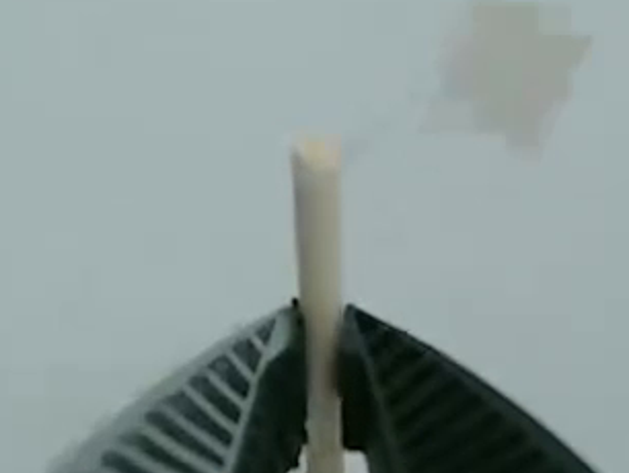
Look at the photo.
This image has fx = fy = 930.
The distance from the camera to the surface at x=58, y=373 comes out to 37.6 centimeters.
The distance from the camera to the surface at x=3, y=307 is 36.0 centimeters.
Seen from the camera, the surface at x=255, y=151 lies at a depth of 35.6 centimeters.
The actual distance between the surface at x=58, y=373 and the surface at x=469, y=282 is close to 17.1 centimeters.
The camera sees the surface at x=469, y=282 at a depth of 40.2 centimeters.
